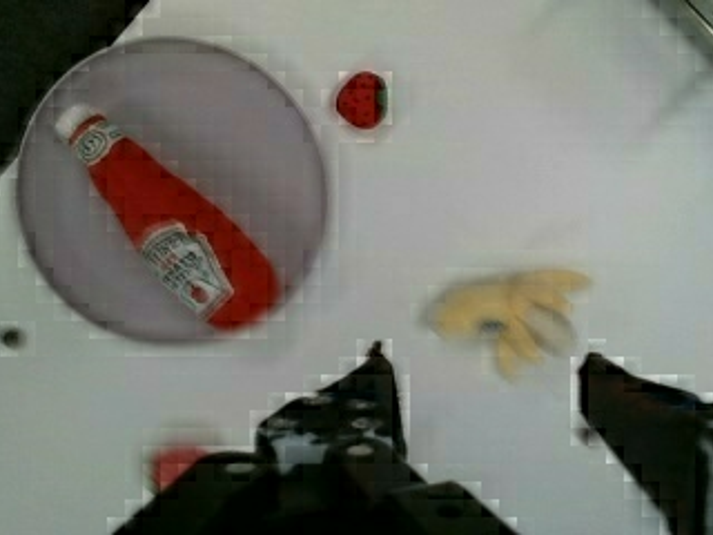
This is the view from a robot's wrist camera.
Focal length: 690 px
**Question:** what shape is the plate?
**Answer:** The plate is round.

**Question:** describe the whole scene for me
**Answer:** A white surface holds a grayish plate with a red Heinz-style ketchup bottle lying on it. A strawberry sits to the right of the plate, a yellow object with several finger-like parts lies further right, and a blurry red item is partly hidden at the lower left. Black gripper fingers reach in from the bottom and the right.

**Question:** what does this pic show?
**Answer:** A wrist-camera view of a white surface with a ketchup bottle on a plate, a strawberry, a yellow finger-like object and a partly hidden red item, with a black gripper in the foreground.

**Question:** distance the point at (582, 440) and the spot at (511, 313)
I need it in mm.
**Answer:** Measured point to point, the point at (582, 440) and the spot at (511, 313) are 121 mm apart.

